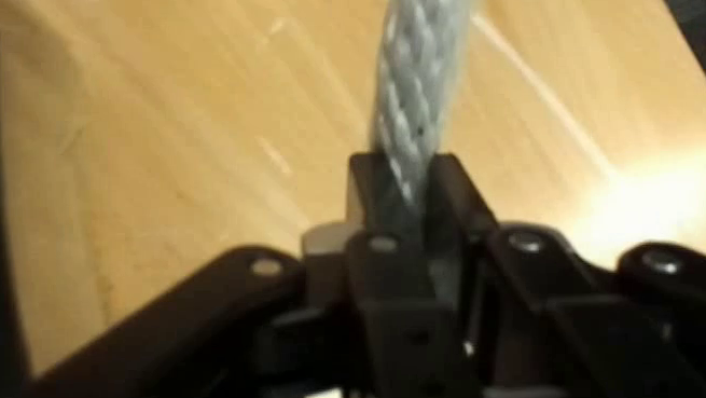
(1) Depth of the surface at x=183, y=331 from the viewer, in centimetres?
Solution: 10.2 cm.
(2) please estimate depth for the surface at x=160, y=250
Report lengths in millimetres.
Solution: Depth: 280 mm.
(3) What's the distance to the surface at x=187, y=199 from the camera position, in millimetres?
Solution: 279 mm, roughly.
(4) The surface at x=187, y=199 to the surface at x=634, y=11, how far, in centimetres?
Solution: 19.5 cm
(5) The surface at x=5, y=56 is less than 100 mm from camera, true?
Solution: nope
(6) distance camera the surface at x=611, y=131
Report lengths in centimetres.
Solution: 34.0 cm.
